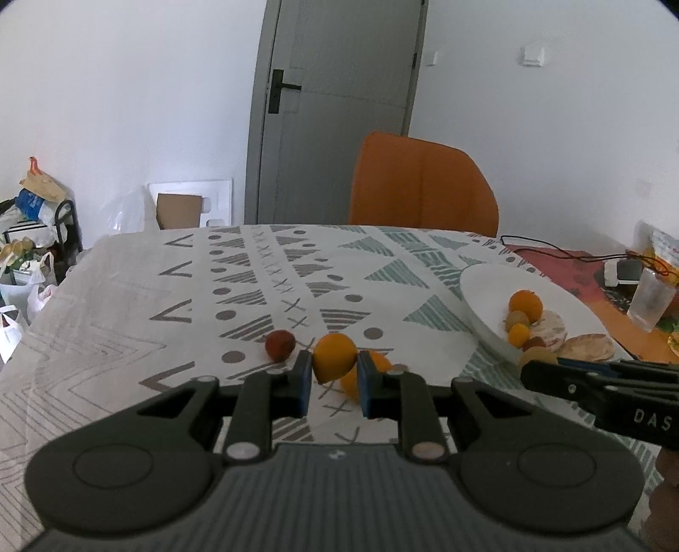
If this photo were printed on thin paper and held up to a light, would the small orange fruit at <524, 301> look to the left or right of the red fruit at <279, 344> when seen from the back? left
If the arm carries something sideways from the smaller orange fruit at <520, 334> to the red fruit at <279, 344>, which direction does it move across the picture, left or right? left
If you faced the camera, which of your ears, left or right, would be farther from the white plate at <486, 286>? right
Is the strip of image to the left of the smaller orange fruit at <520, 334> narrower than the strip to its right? no
